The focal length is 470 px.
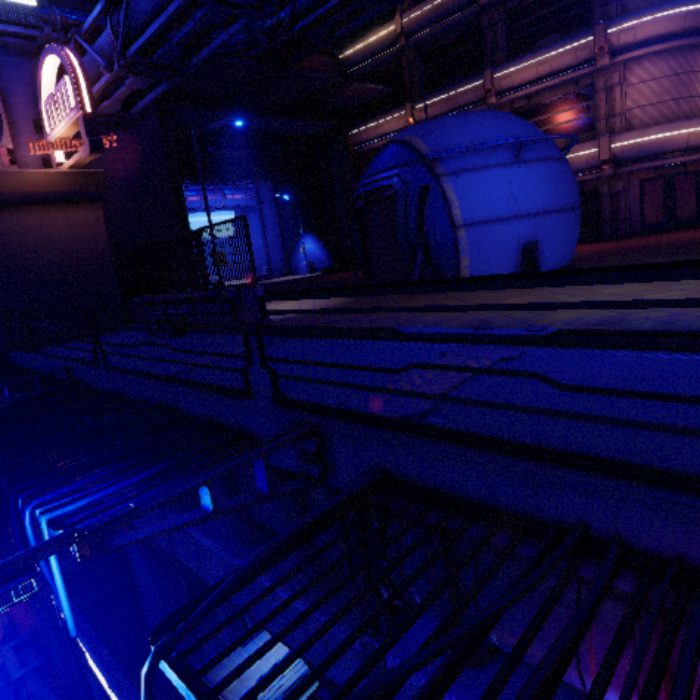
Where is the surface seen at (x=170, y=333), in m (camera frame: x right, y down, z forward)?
(-5.41, -0.50, 13.59)

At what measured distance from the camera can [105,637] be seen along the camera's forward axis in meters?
17.1

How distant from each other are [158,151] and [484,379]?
21.0 metres

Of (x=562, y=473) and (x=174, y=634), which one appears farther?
(x=562, y=473)

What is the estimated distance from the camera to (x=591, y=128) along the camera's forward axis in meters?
23.4

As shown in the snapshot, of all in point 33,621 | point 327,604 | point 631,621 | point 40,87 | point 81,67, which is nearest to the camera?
point 631,621

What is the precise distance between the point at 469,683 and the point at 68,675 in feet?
59.3

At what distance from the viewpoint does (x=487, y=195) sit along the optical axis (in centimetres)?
1337

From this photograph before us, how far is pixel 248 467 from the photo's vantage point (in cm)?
653

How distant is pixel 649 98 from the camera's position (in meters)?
21.7

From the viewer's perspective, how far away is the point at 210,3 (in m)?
11.8

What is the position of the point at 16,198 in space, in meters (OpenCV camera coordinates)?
(-11.00, -5.01, 14.32)

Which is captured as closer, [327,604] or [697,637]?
[697,637]

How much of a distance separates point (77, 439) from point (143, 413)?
128 cm

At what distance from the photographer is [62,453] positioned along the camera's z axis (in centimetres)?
555

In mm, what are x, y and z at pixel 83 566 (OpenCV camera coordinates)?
(-9891, 7972, 16770)

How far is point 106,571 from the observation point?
1712 cm

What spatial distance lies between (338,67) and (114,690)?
32484 millimetres

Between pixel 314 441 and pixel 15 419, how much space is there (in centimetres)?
627

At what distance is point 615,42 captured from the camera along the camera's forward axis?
68.8ft

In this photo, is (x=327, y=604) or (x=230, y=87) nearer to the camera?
(x=327, y=604)

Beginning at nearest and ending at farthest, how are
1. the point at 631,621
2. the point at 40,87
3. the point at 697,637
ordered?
the point at 697,637
the point at 631,621
the point at 40,87

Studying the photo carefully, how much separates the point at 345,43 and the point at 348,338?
28770 millimetres
